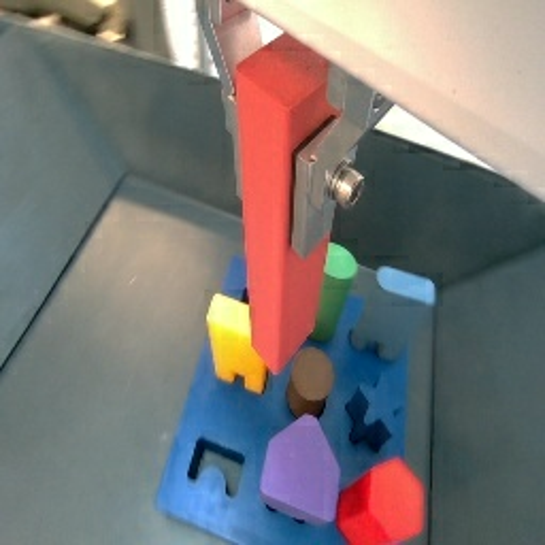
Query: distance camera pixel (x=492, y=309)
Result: 400 millimeters
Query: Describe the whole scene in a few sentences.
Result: A metal gripper holds a tall red block above a grey bin. In the bin lies a blue board with shaped cutouts, and colourful blocks in yellow, green, brown, purple, red and light blue are on or around it.
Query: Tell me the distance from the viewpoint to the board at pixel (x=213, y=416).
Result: 347 millimeters
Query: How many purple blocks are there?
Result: There is one purple block.
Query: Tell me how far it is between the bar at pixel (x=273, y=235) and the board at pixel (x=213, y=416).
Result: 246 millimeters
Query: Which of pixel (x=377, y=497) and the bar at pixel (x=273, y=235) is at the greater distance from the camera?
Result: Pixel (x=377, y=497)
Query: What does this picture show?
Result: It shows a gripper holding a long block over a shape-puzzle board inside a grey bin.
